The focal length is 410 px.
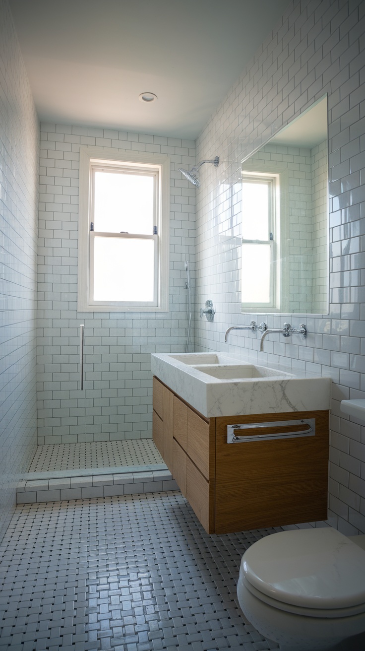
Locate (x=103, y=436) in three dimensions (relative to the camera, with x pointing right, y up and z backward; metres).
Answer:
(-0.72, -1.02, -3.78)

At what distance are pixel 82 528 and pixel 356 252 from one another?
2.11 meters

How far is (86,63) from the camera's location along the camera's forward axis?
2.85m

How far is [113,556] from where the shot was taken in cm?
211

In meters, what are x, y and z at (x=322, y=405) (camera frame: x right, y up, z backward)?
(0.64, -0.37, -1.88)

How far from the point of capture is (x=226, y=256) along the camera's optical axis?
3.18 metres

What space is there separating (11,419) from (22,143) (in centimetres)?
189

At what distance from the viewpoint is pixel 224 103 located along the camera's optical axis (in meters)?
3.21

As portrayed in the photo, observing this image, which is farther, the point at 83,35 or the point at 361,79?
the point at 83,35

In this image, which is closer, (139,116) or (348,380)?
(348,380)

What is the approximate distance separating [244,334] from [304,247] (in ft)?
2.92

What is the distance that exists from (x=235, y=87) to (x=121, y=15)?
3.18 ft

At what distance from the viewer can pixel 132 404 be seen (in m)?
3.87

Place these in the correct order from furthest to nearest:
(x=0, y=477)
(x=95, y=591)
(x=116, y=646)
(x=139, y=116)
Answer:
(x=139, y=116) > (x=0, y=477) > (x=95, y=591) > (x=116, y=646)

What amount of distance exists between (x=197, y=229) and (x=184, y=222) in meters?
0.15

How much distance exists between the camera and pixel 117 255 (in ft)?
12.8

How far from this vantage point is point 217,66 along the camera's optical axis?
9.31ft

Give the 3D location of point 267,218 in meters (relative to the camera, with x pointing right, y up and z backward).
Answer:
(0.50, 0.63, -2.44)

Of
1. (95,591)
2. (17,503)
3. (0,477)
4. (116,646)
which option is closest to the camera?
(116,646)

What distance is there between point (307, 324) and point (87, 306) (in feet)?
7.65

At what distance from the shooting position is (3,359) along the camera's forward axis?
2.31 metres

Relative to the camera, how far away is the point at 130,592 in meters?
1.81

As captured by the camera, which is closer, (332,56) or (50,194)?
(332,56)
